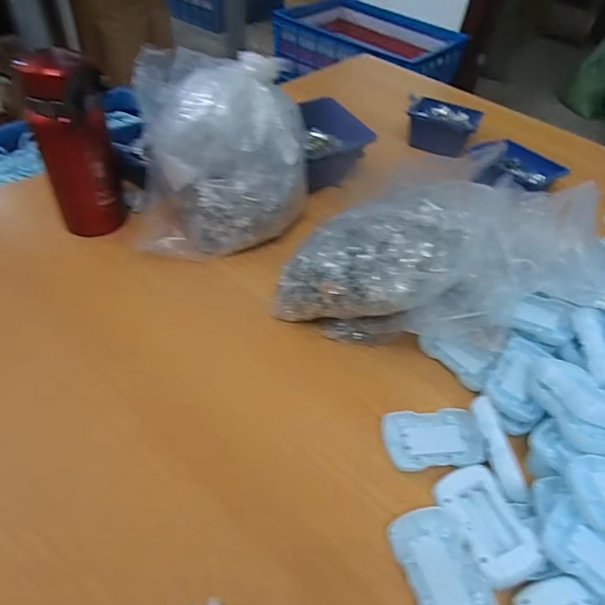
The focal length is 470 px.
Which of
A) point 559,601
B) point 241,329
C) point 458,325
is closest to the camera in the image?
point 559,601

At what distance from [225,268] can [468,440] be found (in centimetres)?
34.0

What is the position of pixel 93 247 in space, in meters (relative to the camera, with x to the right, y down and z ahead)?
(-0.261, -0.068, 0.582)

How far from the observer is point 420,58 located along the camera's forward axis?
2.300m

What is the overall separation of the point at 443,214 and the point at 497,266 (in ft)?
0.251

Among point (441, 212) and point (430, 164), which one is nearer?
point (441, 212)

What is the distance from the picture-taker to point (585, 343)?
46.2cm

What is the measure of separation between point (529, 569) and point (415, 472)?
0.108m

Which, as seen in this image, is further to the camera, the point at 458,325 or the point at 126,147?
the point at 126,147

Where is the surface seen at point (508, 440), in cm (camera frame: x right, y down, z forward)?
(18.8, 12.6, 42.5)

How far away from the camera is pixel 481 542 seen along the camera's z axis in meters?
0.365

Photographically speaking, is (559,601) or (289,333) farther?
(289,333)

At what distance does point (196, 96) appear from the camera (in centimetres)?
52.5

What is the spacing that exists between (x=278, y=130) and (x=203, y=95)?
92mm

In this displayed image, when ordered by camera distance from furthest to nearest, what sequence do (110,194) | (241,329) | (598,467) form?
(110,194)
(241,329)
(598,467)

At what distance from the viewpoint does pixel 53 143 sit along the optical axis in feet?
1.699

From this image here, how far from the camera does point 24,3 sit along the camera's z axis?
51.1 centimetres

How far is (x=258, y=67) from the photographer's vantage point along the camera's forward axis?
53.5cm

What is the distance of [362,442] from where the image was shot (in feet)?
1.472

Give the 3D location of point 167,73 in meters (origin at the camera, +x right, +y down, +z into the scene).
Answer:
(-0.176, -0.299, 0.608)

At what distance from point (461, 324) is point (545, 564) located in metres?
0.217

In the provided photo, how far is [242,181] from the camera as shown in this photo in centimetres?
55.0

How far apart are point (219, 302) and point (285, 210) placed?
145mm
